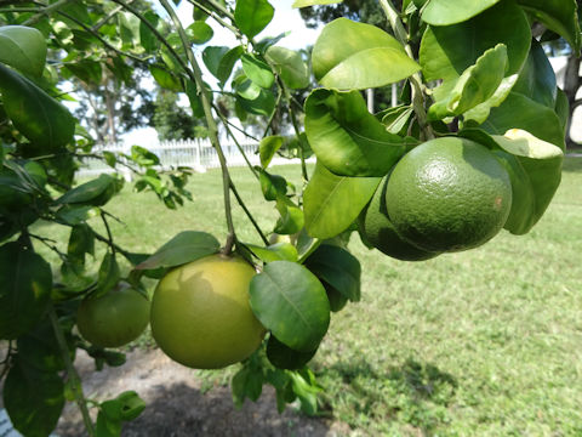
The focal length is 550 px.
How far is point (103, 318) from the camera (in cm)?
89.5
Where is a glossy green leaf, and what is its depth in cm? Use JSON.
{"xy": [536, 174], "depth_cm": 49.5}
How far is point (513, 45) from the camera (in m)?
0.440
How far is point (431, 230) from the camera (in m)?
0.457
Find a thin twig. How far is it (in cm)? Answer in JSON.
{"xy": [249, 214], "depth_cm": 60.5}
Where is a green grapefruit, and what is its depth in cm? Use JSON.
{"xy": [449, 196], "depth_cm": 44.3}
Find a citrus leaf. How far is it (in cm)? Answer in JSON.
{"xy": [359, 56], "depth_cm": 44.2}
